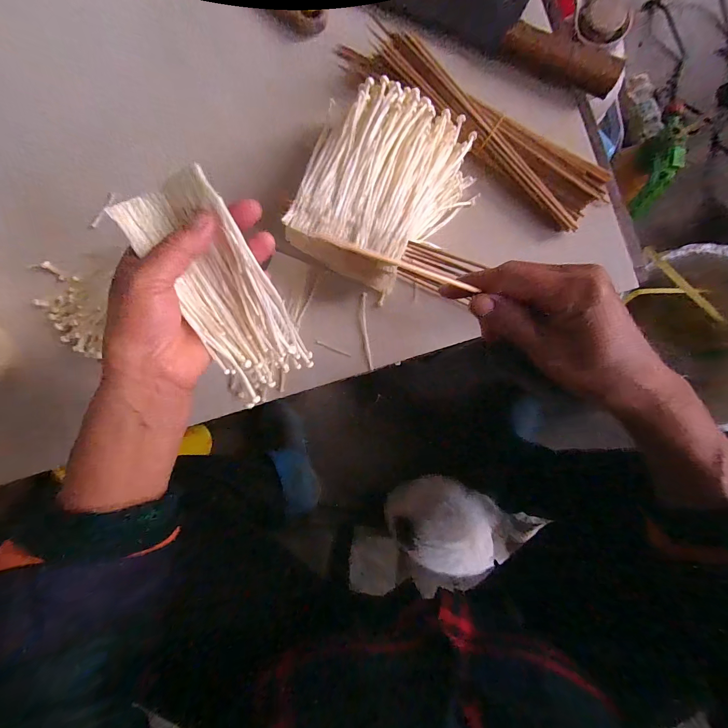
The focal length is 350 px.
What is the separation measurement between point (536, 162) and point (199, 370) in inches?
13.64

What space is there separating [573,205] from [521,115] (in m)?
0.106

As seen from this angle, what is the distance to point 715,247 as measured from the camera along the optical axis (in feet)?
1.639

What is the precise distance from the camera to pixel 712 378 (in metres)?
0.591

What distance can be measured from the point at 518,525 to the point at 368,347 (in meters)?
0.477

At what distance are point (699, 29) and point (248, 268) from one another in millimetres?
1126

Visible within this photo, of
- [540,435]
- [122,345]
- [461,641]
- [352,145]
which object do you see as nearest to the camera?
[122,345]

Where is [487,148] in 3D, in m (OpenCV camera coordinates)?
(0.116, -0.203, 0.328)

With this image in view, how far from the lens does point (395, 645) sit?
24.5 cm

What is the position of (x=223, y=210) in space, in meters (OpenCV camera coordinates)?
(-0.085, -0.093, 0.211)

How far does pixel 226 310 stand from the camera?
244mm

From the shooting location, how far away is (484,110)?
1.056 feet

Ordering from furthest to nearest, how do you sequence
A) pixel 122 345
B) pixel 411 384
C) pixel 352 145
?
pixel 411 384
pixel 352 145
pixel 122 345

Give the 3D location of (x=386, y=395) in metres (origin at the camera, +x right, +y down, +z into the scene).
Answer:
(0.050, 0.071, 0.787)

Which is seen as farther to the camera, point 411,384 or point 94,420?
point 411,384

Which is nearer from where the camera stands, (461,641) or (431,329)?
(461,641)

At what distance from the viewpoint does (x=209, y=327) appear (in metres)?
0.239

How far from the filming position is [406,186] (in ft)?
0.947

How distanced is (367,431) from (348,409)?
0.222 ft

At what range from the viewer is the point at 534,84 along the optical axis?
1.131 feet

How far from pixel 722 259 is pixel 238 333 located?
0.668 m

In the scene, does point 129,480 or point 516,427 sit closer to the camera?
point 129,480

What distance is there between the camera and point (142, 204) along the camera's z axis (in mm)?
219
